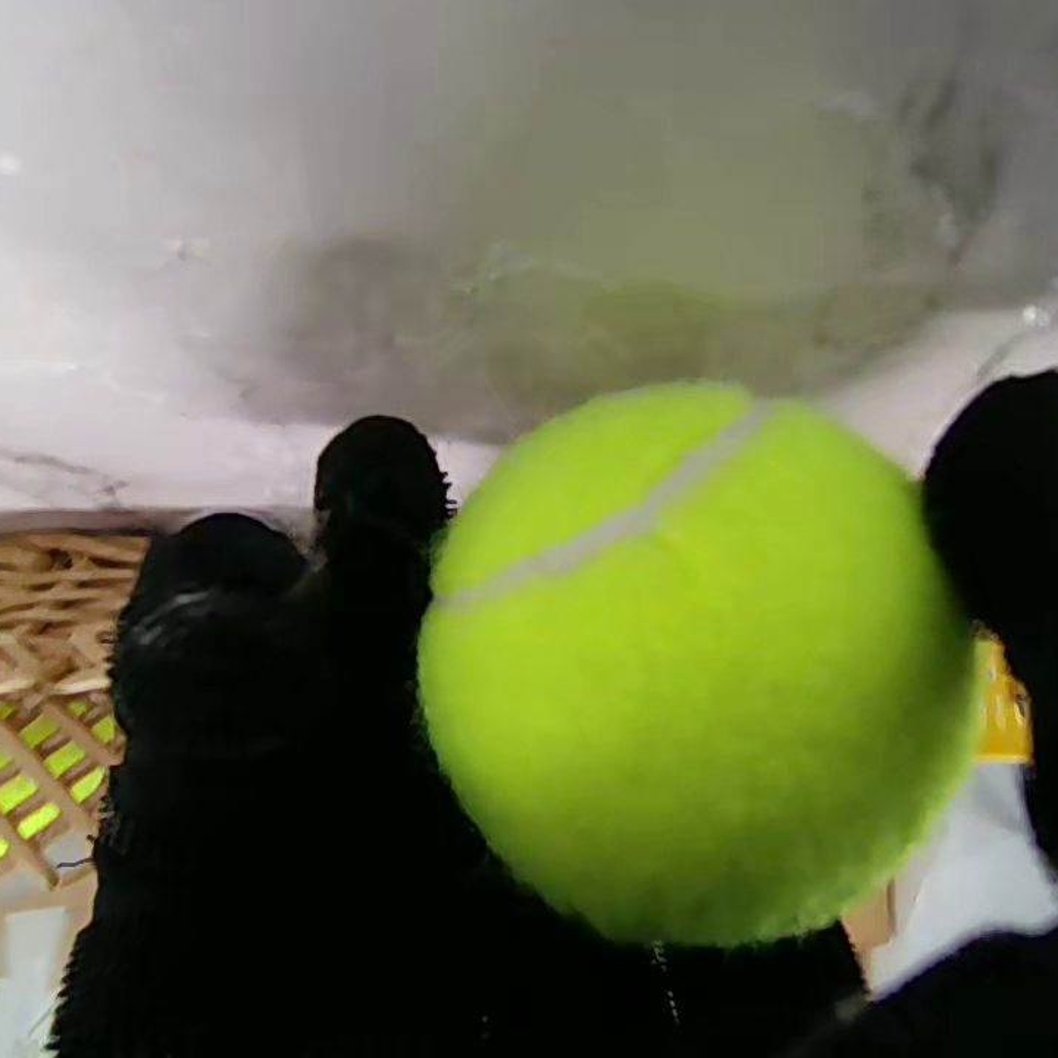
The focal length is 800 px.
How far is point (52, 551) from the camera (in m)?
0.181
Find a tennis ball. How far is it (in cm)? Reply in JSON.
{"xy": [691, 663], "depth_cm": 7.7}
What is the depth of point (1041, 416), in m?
0.079
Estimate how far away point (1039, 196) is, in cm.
8.0
